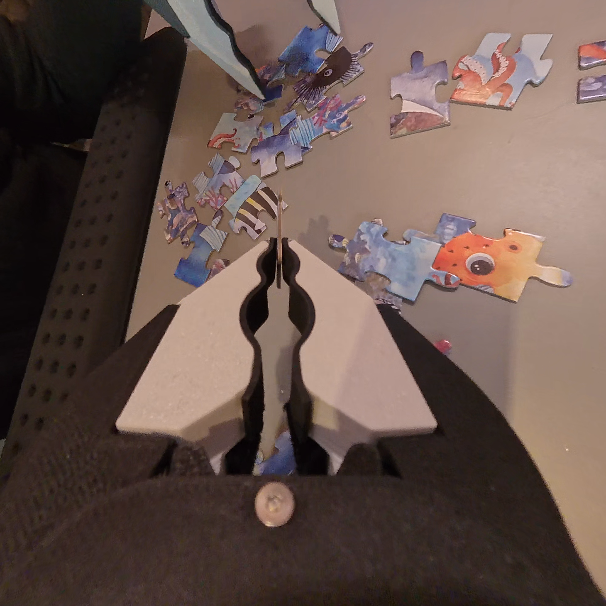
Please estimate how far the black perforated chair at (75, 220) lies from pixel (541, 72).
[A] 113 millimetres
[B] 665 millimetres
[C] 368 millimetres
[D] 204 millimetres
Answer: [C] 368 millimetres
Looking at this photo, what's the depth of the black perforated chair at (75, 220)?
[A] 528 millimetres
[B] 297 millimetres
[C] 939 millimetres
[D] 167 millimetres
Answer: [B] 297 millimetres
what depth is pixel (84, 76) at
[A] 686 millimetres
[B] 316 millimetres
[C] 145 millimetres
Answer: [B] 316 millimetres
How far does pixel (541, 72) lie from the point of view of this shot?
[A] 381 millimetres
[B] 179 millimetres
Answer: [B] 179 millimetres
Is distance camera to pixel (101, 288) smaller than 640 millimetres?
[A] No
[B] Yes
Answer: [B] Yes
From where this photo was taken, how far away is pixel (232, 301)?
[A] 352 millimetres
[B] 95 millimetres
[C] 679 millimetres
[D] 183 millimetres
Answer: [B] 95 millimetres
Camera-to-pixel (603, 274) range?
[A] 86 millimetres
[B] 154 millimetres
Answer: [B] 154 millimetres
